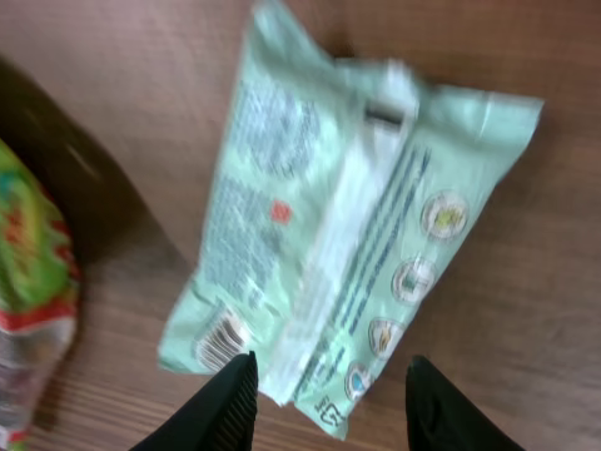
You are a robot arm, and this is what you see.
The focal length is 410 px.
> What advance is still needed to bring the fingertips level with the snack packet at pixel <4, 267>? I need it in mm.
62 mm.
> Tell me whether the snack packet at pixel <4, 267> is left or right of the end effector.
Left.
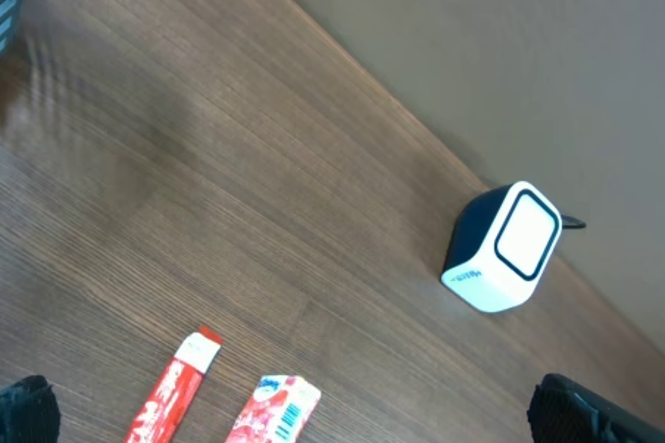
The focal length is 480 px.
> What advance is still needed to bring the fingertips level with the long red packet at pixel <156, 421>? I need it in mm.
166 mm.
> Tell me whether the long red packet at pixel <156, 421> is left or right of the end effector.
Left.
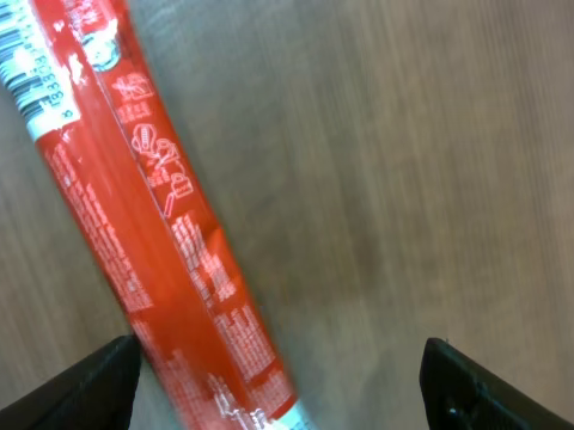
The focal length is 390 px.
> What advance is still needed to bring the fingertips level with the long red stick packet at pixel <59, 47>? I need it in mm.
17 mm.
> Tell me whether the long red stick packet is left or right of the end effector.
Left.
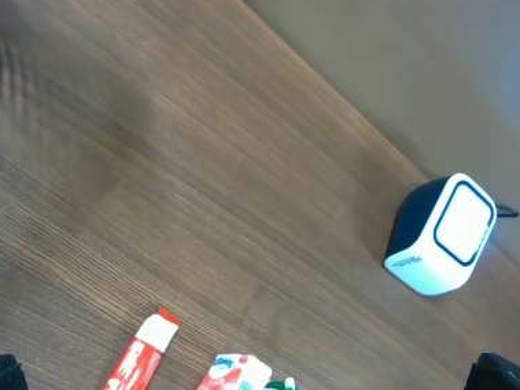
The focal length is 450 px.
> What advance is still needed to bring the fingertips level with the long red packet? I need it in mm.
172 mm.
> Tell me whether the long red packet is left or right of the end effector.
Left.
